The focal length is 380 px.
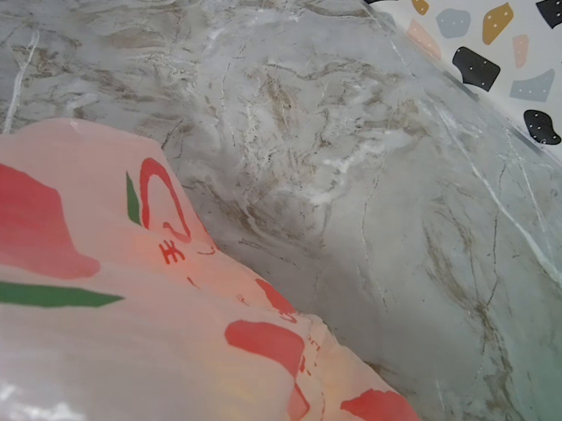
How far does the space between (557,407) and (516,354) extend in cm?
4.8

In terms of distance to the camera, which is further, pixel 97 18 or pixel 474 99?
pixel 474 99

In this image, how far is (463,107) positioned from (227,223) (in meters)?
0.305

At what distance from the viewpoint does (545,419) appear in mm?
319

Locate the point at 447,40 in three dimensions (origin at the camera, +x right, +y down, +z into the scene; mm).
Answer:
(198, -187, 492)

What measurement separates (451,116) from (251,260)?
11.09 inches

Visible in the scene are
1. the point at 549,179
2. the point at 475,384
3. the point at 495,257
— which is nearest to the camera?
the point at 475,384

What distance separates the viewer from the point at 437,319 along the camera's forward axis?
1.107 feet

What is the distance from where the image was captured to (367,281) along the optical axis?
0.339 m

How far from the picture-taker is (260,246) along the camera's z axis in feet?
1.088

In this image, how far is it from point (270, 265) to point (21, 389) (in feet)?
0.905

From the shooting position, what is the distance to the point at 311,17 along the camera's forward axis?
1.555ft

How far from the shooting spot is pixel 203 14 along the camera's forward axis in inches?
17.37

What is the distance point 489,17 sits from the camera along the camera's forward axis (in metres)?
0.450

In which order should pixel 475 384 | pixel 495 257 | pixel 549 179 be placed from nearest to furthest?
pixel 475 384
pixel 495 257
pixel 549 179

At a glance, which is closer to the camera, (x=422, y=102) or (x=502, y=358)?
(x=502, y=358)

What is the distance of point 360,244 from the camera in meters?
0.354

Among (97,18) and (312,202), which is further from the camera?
(97,18)

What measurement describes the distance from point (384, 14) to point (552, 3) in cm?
18.1

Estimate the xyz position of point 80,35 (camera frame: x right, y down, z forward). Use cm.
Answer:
(-21.2, -16.9, 39.4)

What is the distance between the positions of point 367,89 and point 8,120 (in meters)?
0.364

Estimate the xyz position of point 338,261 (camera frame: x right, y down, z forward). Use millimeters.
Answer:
(50, 45, 341)

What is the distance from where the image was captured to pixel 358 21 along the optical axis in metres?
0.486
